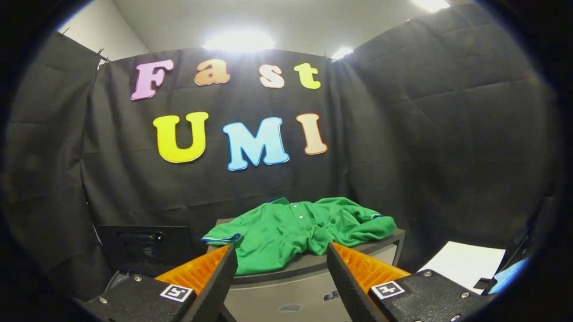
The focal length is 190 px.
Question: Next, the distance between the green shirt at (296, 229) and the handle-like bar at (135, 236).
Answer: roughly 46.8 centimeters

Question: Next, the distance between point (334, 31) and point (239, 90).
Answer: roughly 160.2 centimeters

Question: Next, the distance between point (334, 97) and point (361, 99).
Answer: roughly 21.0 centimeters

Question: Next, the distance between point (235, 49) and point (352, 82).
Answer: roughly 85.0 centimeters

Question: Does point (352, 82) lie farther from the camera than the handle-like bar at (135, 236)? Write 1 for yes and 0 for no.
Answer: 1

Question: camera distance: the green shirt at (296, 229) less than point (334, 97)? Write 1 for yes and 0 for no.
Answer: 1

